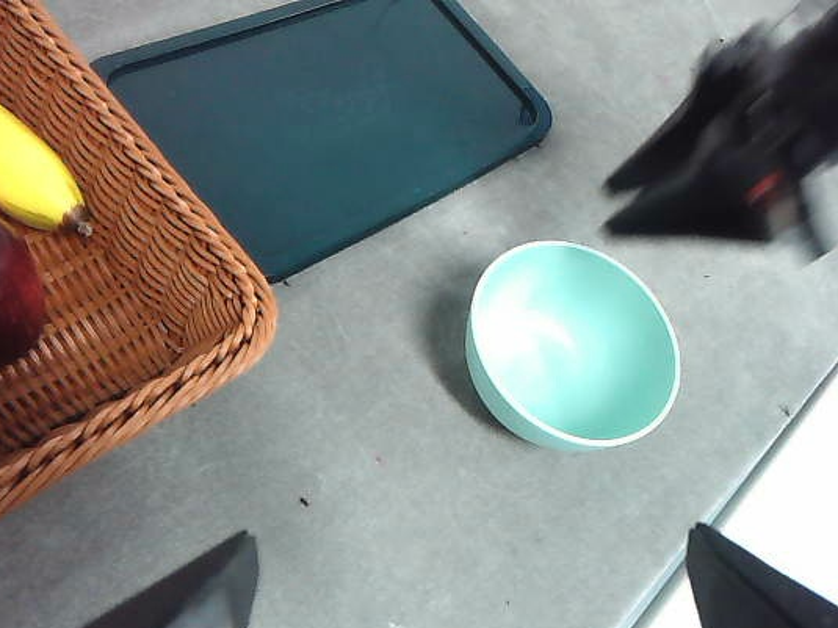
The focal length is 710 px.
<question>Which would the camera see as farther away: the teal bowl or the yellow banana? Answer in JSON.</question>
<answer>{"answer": "teal bowl"}</answer>
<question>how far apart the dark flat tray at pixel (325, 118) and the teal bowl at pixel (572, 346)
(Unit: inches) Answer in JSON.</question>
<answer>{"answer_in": 8.2}</answer>
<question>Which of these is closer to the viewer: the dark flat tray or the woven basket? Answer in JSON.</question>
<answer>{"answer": "woven basket"}</answer>
